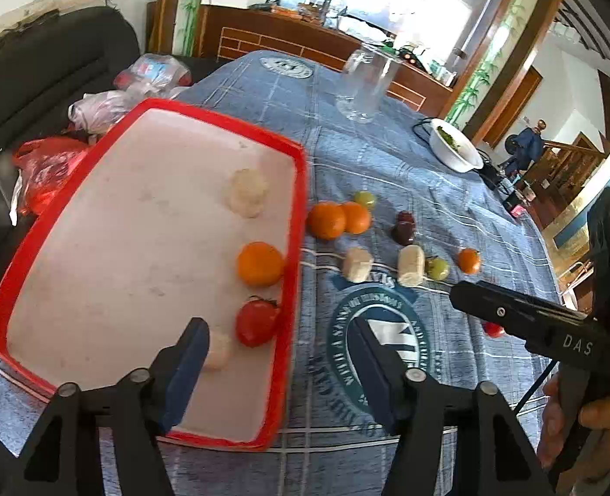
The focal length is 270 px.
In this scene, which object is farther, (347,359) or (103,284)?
(347,359)

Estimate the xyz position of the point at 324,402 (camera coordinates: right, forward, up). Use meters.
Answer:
(0.016, 0.169, -0.110)

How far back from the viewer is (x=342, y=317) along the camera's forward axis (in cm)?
21.8

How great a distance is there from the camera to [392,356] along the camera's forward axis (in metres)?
0.085

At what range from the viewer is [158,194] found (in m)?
0.213

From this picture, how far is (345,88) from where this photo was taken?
42.9 cm

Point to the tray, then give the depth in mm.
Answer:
(298, 210), 246 mm

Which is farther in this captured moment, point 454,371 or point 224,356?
point 454,371

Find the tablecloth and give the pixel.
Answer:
[378, 150]

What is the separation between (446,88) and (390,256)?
1.160m

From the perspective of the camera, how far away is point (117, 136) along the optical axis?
207 mm

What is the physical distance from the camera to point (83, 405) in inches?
1.94

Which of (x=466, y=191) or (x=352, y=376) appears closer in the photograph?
(x=352, y=376)

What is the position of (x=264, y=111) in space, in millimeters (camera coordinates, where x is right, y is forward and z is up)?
(-59, 375, 213)

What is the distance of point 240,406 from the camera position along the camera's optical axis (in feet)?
0.491

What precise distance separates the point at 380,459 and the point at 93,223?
0.993 feet

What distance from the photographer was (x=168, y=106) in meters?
0.250

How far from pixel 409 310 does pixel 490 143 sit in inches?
214.99

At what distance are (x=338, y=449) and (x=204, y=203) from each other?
9.17 inches
